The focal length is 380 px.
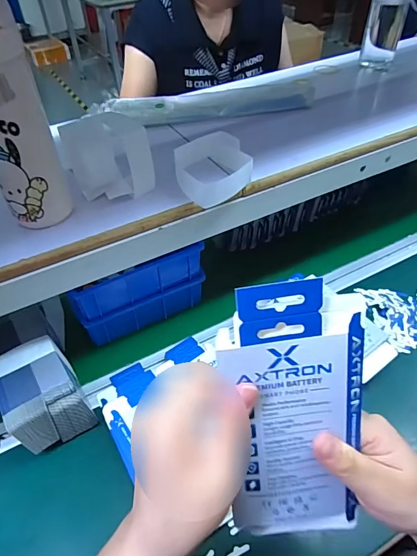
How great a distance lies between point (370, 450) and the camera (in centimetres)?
24.4

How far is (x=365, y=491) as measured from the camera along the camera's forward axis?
22.8 cm

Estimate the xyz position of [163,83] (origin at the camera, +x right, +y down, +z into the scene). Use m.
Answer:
(-0.113, -0.484, 0.966)

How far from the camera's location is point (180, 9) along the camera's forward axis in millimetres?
921

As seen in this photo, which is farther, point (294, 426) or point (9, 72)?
point (9, 72)

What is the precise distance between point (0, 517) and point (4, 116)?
16.64 inches

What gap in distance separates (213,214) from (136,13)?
0.69 m

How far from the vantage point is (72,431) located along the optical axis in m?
0.46

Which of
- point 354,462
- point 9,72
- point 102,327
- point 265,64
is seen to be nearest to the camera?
point 354,462

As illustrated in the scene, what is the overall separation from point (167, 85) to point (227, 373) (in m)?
0.93

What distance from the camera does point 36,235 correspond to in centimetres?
39.3

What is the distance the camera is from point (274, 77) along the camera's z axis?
703 millimetres

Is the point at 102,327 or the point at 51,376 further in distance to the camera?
the point at 102,327

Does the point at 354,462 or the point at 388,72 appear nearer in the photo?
the point at 354,462

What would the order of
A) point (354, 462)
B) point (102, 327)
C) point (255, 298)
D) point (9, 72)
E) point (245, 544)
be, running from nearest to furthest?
point (255, 298) < point (354, 462) < point (9, 72) < point (245, 544) < point (102, 327)

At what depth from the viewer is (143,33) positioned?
3.004 ft

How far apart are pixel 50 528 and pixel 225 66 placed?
1.04 meters

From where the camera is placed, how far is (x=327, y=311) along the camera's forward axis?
221 millimetres

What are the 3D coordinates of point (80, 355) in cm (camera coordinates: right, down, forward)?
(-19.8, 12.0, 57.0)

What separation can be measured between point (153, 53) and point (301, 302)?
3.050 feet

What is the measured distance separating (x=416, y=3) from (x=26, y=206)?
2.426 ft

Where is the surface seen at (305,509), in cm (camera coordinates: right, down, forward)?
(6.5, 15.6, 24.9)

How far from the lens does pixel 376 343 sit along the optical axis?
1.602 ft
